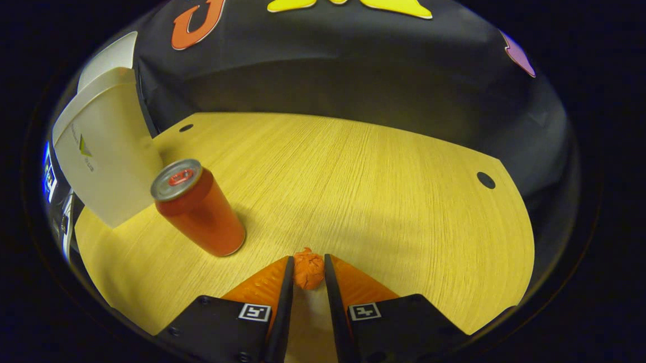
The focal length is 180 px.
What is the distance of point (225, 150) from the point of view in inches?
12.87

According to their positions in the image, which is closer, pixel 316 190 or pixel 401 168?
pixel 316 190

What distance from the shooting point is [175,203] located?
0.311 feet

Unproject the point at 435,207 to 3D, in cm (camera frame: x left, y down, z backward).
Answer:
(-17.0, 4.3, -22.8)

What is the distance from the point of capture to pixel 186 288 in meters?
0.123

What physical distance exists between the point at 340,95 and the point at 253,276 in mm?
421

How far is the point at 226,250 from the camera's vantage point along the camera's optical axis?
0.505 ft

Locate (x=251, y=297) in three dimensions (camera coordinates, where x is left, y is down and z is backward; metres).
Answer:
(0.038, 0.074, -0.074)

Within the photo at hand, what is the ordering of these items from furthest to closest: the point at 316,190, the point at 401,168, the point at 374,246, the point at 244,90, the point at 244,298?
1. the point at 244,90
2. the point at 401,168
3. the point at 316,190
4. the point at 374,246
5. the point at 244,298

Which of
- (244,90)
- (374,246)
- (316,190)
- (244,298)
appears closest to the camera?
(244,298)

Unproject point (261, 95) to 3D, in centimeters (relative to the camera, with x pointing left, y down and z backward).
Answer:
(16.4, -26.9, -41.8)

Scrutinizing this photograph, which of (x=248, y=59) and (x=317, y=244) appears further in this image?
(x=248, y=59)

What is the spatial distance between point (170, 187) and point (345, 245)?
18.3 cm

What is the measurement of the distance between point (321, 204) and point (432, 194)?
0.179m

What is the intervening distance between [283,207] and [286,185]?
4.2 cm

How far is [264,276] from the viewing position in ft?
0.335

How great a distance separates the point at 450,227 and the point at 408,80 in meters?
0.330

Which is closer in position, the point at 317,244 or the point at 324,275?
the point at 324,275

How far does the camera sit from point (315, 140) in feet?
1.156

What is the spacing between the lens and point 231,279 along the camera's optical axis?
14.5 cm

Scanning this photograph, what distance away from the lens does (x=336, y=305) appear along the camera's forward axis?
0.234 ft

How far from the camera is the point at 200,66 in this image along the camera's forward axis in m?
0.327

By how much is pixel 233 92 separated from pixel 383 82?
16.02 inches
